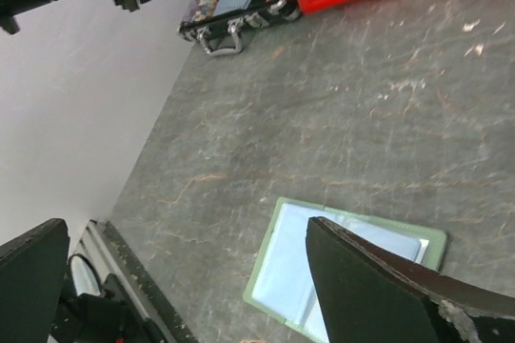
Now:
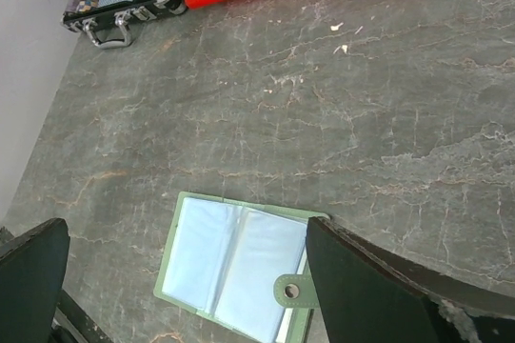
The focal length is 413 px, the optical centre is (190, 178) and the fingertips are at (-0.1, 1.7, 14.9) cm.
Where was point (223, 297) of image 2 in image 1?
[315, 309]
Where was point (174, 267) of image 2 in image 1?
[266, 273]
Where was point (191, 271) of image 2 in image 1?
[284, 278]
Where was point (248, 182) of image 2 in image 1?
[354, 192]
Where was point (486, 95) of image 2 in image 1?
out of view
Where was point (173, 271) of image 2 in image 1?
[265, 277]
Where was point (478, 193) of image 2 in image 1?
out of view
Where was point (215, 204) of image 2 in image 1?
[315, 212]
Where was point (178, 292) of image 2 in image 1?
[268, 299]
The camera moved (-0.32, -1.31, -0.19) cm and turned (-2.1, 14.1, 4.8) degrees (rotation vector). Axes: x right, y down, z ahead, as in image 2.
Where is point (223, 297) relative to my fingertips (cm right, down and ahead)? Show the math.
In image 1: (315, 309)
Lens distortion: small
With the camera's turn undone = (315, 309) rotated by (2.1, -14.1, -4.8) degrees = (218, 281)
Parallax in y = 281 − 297 = -16 px
Pixels from centre = 281 − 178 = 103 px
Depth = (focal length × move down − pixels from centre × move ahead) / parallax = (413 × (-1.31) − 103 × (-0.19)) / (-16) = (-541.03 − (-19.57)) / (-16) = -521.46 / (-16) = 32.6 cm
Right of the camera = (x − centre x) × depth / focal length = (223 − 190) × 32.6 / 413 = 2.6 cm
Down from the camera = (y − centre y) × depth / focal length = (297 − 178) × 32.6 / 413 = 9.4 cm
From the fingertips = (right, down, depth) − fingertips = (2.6, 9.4, 32.6) − (-0.1, 1.7, 14.9) = (2.7, 7.7, 17.7) cm
If I closed now, would that point be between the fingertips? no
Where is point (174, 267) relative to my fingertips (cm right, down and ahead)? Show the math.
In image 1: (266, 273)
Lens distortion: small
With the camera's turn undone = (266, 273) rotated by (2.1, -14.1, -4.8) degrees = (170, 253)
Parallax in y = 253 − 267 = -14 px
Pixels from centre = 253 − 178 = 75 px
Depth = (focal length × move down − pixels from centre × move ahead) / parallax = (413 × (-1.31) − 75 × (-0.19)) / (-14) = (-541.03 − (-14.25)) / (-14) = -526.78 / (-14) = 37.6 cm
Right of the camera = (x − centre x) × depth / focal length = (174 − 190) × 37.6 / 413 = -1.5 cm
Down from the camera = (y − centre y) × depth / focal length = (267 − 178) × 37.6 / 413 = 8.1 cm
From the fingertips = (right, down, depth) − fingertips = (-1.5, 8.1, 37.6) − (-0.1, 1.7, 14.9) = (-1.4, 6.4, 22.7) cm
If I closed now, would that point be between the fingertips? no
